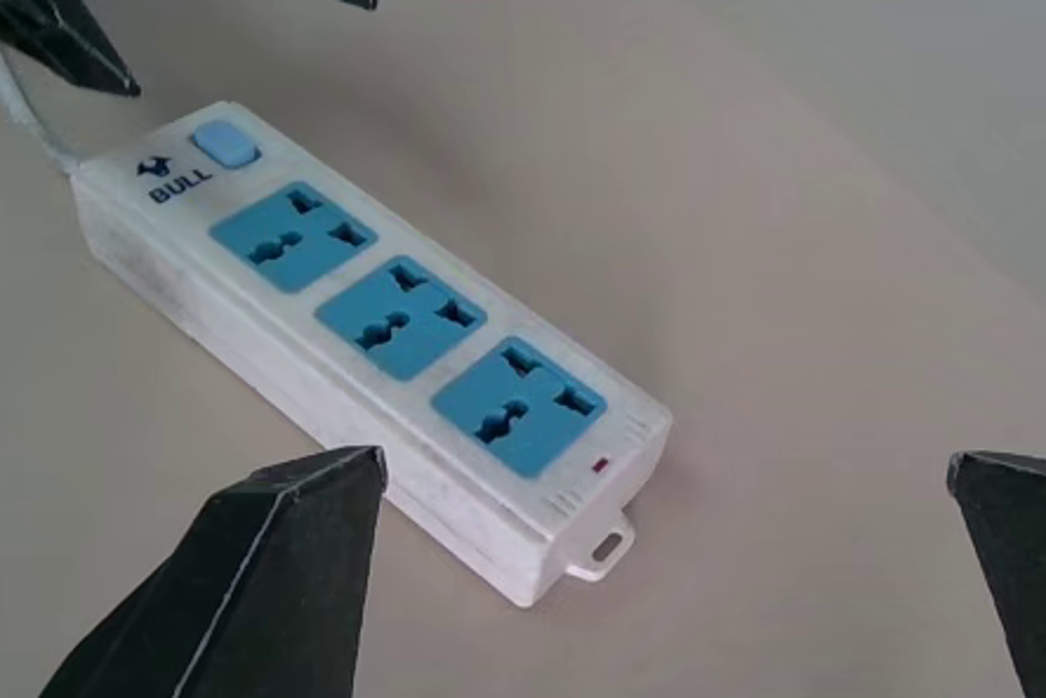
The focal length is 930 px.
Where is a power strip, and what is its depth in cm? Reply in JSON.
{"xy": [521, 444], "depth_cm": 23.8}
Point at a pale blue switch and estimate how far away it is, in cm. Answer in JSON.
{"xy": [222, 140], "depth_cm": 28.2}
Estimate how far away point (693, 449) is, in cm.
29.4
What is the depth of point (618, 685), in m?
0.24
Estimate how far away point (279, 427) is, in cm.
26.7
